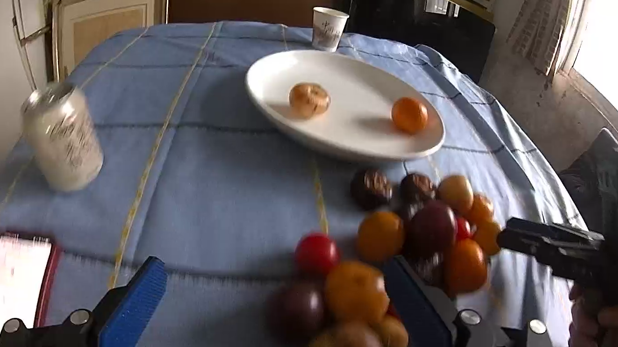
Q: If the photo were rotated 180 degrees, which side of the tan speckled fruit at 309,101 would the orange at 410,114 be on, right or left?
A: left
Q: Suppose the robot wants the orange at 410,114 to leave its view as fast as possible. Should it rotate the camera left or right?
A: left
